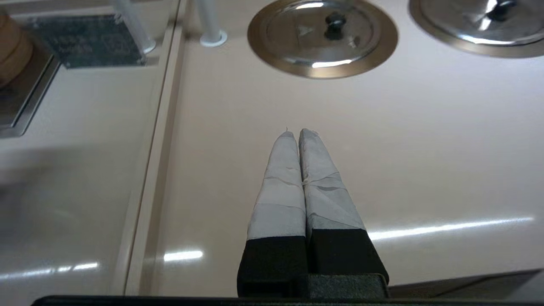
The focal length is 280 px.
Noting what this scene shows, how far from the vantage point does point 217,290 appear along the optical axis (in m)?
0.317

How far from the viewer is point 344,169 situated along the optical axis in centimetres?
40.2

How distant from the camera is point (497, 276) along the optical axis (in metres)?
0.309

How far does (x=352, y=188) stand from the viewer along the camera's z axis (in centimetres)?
38.3

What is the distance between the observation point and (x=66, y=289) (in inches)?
12.72
